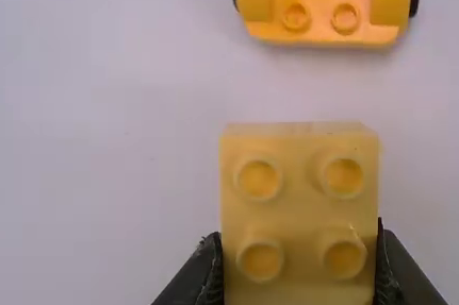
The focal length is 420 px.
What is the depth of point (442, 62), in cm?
14.8
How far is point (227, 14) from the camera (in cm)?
16.4
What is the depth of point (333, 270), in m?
0.086
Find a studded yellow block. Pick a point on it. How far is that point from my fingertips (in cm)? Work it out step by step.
Where the fingertips would meet: at (289, 257), depth ≈ 9.5 cm
Studded yellow block: at (297, 180), depth ≈ 8.6 cm
Ahead = object depth - fingertip depth = 8.6 - 9.5 = -0.9 cm
Right of the fingertips ≈ 0.2 cm
Down from the fingertips ≈ -1.9 cm
Straight-line distance = √(ahead² + right² + down²) = √((-0.9)² + 0.2² + (-1.9)²) = 2.1 cm
